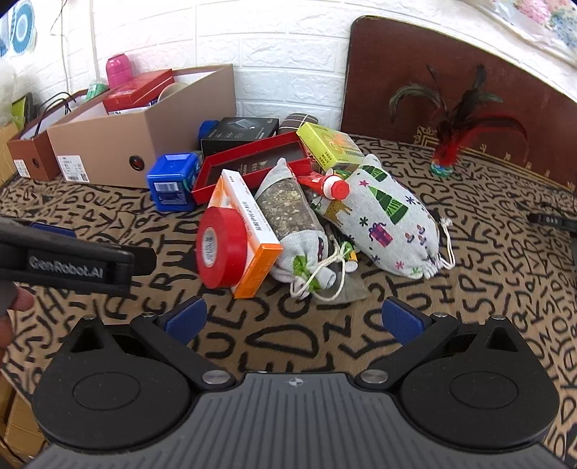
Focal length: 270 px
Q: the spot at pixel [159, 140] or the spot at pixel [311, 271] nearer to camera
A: the spot at pixel [311, 271]
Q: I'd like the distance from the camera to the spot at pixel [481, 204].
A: 362 millimetres
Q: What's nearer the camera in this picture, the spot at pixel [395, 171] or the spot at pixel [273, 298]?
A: the spot at pixel [273, 298]
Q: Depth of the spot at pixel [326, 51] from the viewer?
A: 432 millimetres
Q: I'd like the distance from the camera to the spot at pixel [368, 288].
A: 251 millimetres
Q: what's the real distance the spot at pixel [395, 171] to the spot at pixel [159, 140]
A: 352 millimetres
